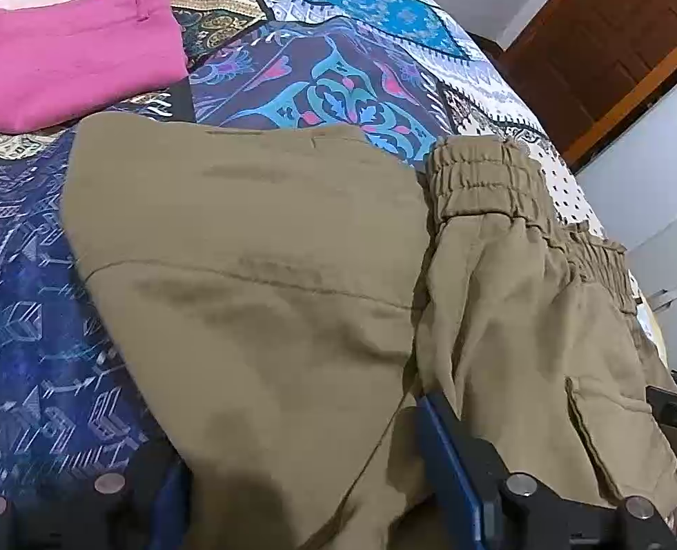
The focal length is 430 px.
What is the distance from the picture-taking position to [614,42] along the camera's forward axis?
148.3 cm

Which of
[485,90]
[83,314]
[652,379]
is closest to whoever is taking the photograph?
[83,314]

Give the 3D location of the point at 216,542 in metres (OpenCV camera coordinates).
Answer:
(-0.029, 0.064, 0.084)

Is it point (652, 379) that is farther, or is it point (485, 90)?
point (485, 90)

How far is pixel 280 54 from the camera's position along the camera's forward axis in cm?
23.2

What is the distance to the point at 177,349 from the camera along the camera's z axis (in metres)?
0.104

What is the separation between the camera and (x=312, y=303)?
4.63 inches

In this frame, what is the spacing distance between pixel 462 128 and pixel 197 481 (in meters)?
0.300

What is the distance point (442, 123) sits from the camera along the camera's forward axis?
0.284 meters

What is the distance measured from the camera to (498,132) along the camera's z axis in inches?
14.63

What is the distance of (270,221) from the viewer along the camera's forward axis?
0.424 ft

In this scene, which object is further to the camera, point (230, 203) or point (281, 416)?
point (230, 203)

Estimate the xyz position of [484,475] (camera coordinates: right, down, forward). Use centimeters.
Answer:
(3.0, 4.0, 7.6)

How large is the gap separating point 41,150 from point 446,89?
304mm

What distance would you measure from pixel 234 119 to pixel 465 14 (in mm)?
2192

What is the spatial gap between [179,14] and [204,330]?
326 millimetres

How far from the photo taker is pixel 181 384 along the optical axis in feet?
0.324
